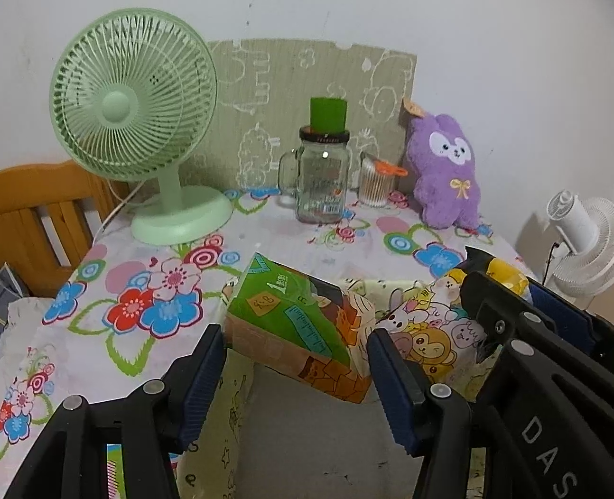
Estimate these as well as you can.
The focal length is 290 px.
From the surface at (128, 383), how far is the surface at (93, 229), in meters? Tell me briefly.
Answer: The surface at (93, 229) lies at a distance from the surface at (128, 383) of about 0.498 m.
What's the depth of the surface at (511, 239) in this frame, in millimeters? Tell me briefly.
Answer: Measured from the camera, the surface at (511, 239) is 692 mm away.
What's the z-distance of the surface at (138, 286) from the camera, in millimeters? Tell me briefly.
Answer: The surface at (138, 286) is at a depth of 311 mm.
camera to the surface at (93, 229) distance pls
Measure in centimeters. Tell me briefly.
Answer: The surface at (93, 229) has a depth from the camera of 54.0 cm.
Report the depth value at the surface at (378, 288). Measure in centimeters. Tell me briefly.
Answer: The distance between the lens and the surface at (378, 288) is 19.4 cm.
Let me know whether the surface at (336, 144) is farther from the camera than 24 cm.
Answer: yes
